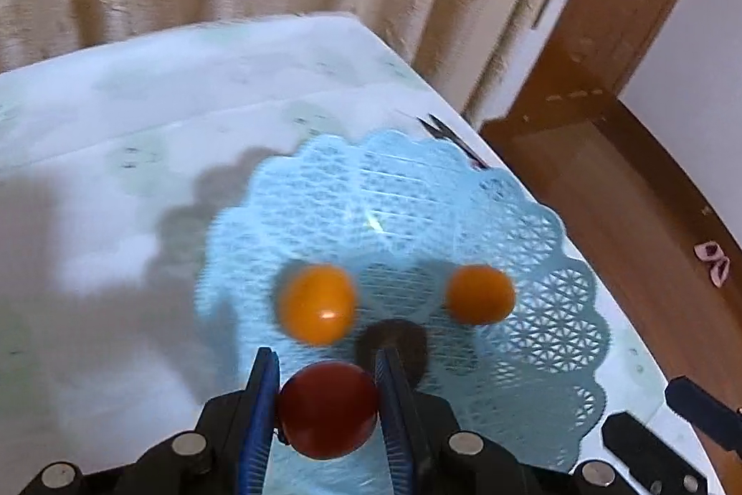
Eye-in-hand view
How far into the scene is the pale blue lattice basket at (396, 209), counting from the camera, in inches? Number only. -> 10.8
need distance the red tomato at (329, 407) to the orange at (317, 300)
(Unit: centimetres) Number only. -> 10.2
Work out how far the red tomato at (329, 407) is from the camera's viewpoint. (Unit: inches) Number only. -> 4.3
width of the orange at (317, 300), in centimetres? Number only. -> 3.8
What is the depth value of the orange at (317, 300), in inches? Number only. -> 8.3
